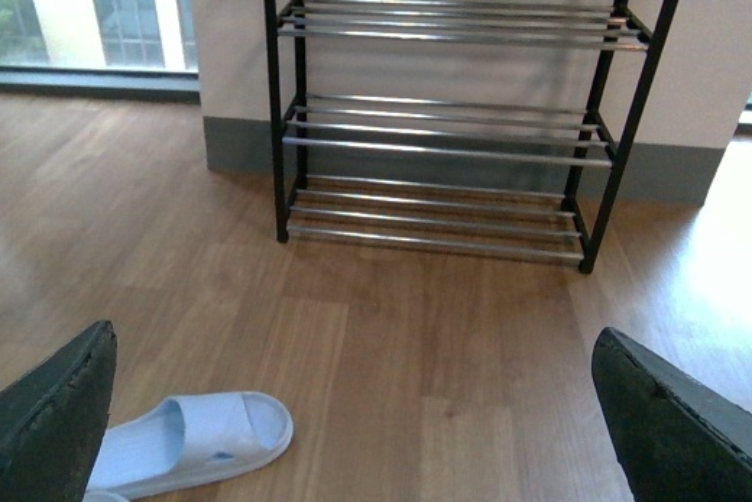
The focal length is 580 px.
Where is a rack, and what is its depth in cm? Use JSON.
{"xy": [521, 223], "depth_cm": 101.9}
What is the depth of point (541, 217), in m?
1.034
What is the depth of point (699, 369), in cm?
72.6
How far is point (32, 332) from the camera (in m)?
0.806
